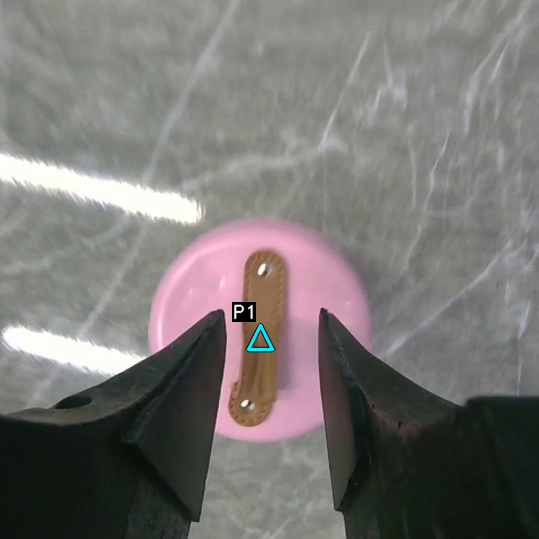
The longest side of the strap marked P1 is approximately 8 centimetres.
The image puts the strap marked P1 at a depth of 20 centimetres.
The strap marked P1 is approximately 2 centimetres in width.
